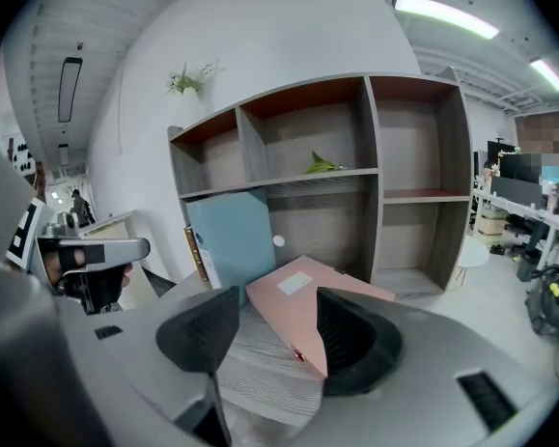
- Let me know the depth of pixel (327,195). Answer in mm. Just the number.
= 433
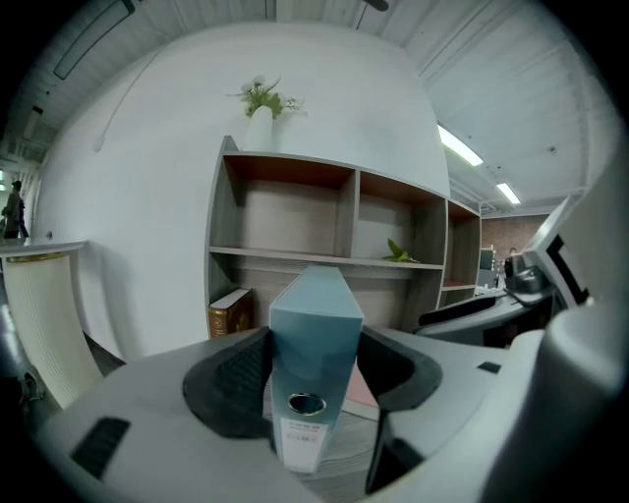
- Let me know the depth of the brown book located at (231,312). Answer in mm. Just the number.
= 275
